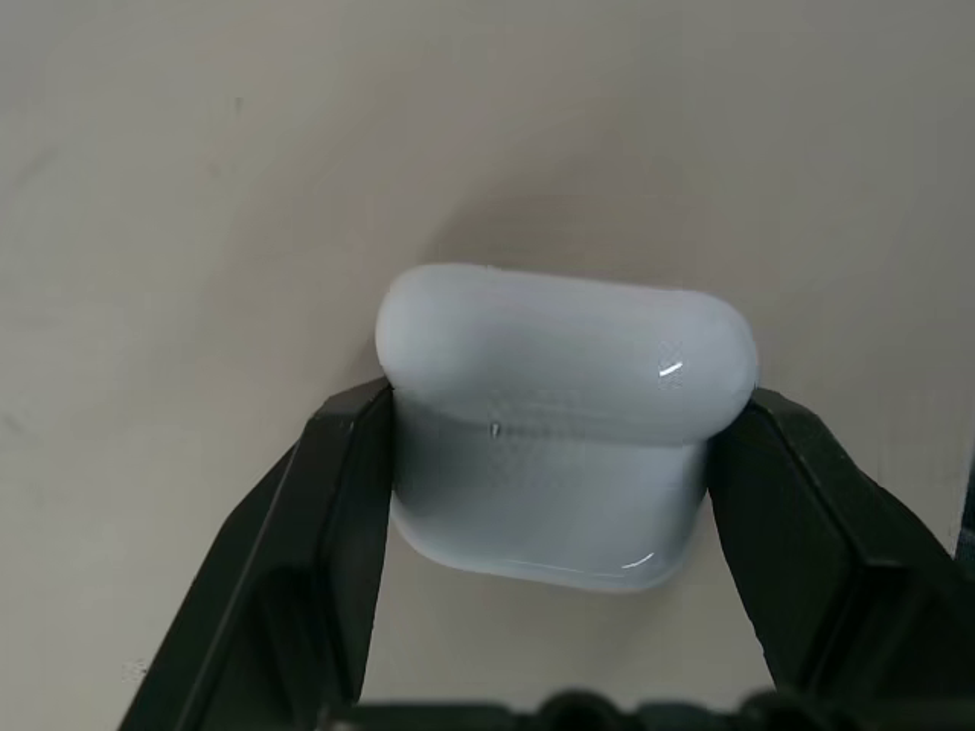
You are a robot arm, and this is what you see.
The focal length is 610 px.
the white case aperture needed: 0.045 m
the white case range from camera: 0.085 m
